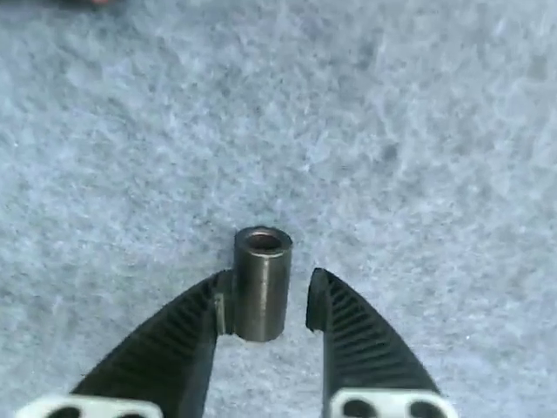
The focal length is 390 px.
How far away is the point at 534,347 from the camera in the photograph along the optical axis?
0.145 meters

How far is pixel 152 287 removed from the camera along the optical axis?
0.135 metres

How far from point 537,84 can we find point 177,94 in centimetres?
9.7

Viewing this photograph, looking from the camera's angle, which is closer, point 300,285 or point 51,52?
point 51,52

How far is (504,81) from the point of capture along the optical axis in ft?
0.347

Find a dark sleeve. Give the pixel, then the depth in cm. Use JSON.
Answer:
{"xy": [260, 283], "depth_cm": 11.0}

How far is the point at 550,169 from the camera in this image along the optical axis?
11.6 centimetres

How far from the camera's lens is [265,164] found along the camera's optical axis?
4.56 inches

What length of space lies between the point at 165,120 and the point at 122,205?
31mm

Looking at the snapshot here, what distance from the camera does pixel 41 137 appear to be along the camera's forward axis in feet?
0.369

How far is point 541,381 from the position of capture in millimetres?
153

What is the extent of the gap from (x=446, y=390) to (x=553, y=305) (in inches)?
2.00

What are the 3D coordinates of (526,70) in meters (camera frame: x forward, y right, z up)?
(0.104, 0.067, 0.035)

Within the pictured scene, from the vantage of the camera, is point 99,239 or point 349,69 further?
point 99,239

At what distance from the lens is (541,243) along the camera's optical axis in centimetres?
12.7

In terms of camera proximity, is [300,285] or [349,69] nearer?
[349,69]

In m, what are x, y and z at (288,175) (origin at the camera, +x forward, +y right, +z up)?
(0.117, 0.005, 0.008)

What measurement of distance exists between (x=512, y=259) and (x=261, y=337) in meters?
0.085
